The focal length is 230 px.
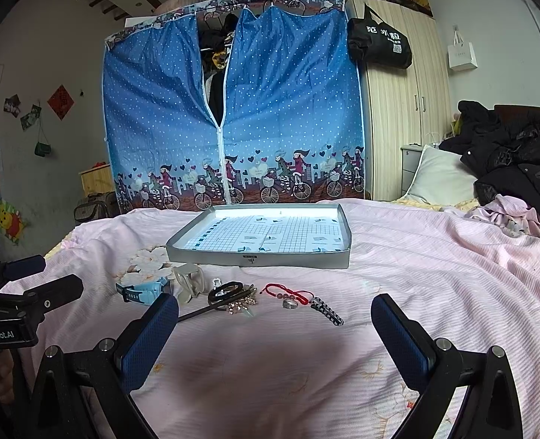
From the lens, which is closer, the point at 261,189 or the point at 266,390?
the point at 266,390

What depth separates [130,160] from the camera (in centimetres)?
115.8

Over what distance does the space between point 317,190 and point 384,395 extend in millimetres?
1134

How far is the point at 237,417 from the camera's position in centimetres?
13.7

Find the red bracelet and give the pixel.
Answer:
[286,293]

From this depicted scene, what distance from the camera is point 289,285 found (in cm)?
33.3

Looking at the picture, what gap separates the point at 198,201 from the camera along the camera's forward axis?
4.047ft

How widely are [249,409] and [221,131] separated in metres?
1.17

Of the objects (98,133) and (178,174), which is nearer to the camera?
(178,174)

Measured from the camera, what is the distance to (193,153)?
114.3 cm

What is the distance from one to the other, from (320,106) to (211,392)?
1.21 m

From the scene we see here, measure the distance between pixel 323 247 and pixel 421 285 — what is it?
0.662 feet

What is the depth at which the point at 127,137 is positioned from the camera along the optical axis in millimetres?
1113

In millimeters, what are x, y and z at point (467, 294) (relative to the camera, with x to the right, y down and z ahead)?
(268, 98, 213)

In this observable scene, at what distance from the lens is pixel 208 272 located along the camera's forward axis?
38.9 centimetres

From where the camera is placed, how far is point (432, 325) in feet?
0.66

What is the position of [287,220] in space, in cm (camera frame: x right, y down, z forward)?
(4.2, 0.3, 56.9)
